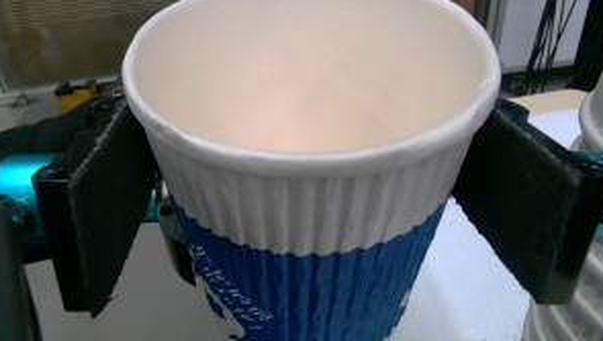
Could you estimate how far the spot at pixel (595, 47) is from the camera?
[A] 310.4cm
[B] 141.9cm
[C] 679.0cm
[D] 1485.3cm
B
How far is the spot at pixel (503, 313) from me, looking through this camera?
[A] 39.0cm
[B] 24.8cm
A
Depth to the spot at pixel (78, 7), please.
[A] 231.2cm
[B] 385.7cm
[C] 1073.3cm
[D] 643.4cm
A
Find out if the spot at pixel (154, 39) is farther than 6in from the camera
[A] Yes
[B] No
B
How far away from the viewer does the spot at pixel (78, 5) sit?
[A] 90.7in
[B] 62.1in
A
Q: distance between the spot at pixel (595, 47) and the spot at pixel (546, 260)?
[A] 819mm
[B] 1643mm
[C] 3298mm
B
